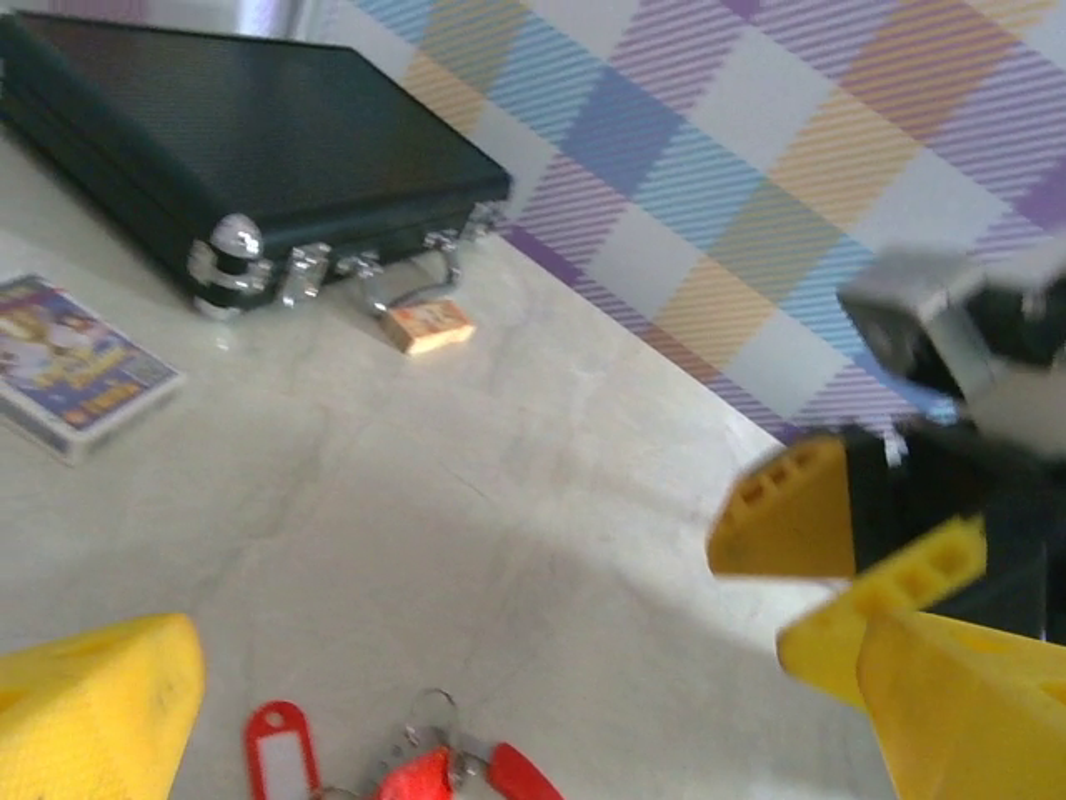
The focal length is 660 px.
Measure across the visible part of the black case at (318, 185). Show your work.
Physical span: about 30.8 cm
Edges: (46, 156), (503, 206)
Span in pixels = sqrt((503 - 46)^2 + (206 - 156)^2) = 460 px
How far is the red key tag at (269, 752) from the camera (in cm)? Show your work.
Physical span: about 2.2 cm
Edges: (246, 756), (311, 747)
Span in pixels = sqrt((311 - 246)^2 + (756 - 747)^2) = 66 px
Distance = focal length * physical span / span in pixels = 660 * 2.2 / 66 = 22.0 cm
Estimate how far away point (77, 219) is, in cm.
36.1
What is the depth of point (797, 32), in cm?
52.9
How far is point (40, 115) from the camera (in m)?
0.349
